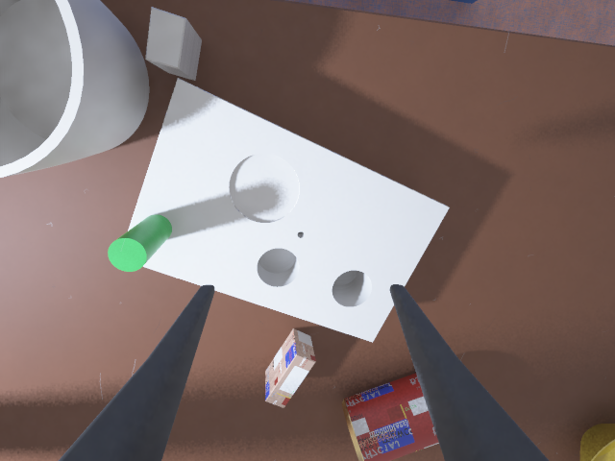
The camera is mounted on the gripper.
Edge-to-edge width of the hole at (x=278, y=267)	3.3 cm
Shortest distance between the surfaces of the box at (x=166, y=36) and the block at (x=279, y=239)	0.5 cm
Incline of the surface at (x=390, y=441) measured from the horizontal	20 degrees
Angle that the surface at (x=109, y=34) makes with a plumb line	3 degrees
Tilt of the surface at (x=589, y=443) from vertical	45 degrees
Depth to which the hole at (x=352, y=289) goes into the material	4.0 cm
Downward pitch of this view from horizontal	71 degrees
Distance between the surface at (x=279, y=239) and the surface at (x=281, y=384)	15.0 cm
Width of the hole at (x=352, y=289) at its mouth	3.4 cm
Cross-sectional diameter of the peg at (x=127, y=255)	2.0 cm
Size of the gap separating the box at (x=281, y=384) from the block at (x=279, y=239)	4.2 cm
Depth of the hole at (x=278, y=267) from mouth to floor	2.6 cm
